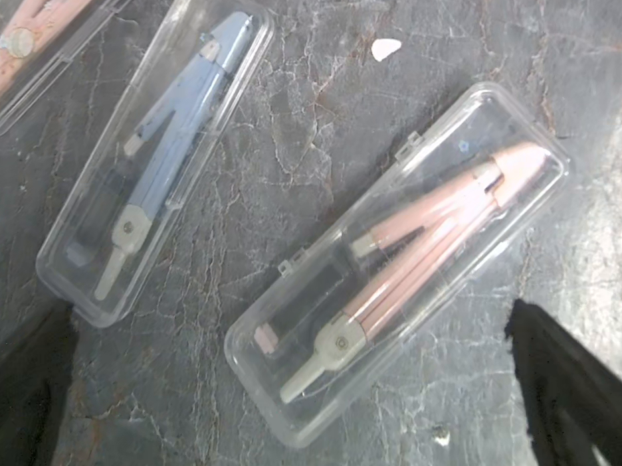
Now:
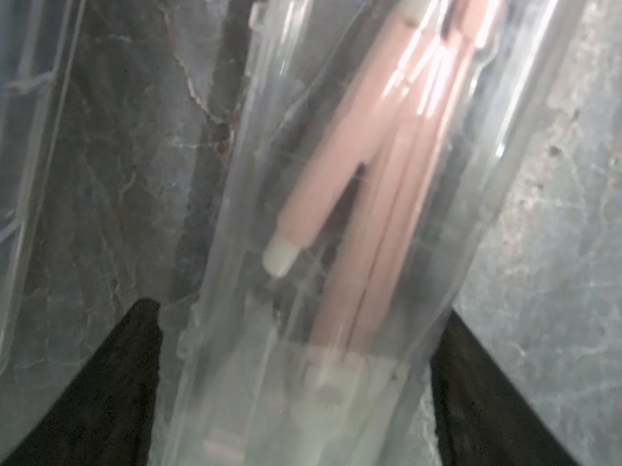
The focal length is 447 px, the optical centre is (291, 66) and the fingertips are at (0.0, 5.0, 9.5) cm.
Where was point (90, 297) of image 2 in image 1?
[194, 268]
